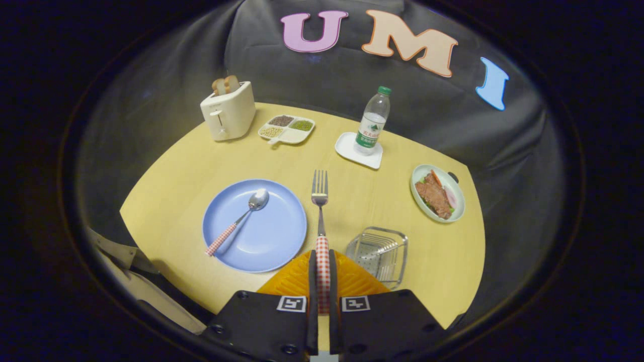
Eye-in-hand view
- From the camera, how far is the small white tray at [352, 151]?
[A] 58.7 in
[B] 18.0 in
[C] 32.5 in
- [B]
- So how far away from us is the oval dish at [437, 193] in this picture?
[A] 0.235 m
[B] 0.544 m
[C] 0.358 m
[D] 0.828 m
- [C]
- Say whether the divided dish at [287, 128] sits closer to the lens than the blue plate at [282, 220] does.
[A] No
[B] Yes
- [A]
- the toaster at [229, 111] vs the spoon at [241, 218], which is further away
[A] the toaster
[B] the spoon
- [A]
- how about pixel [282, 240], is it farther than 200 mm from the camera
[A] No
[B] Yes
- [B]
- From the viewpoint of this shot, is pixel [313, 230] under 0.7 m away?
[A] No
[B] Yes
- [B]
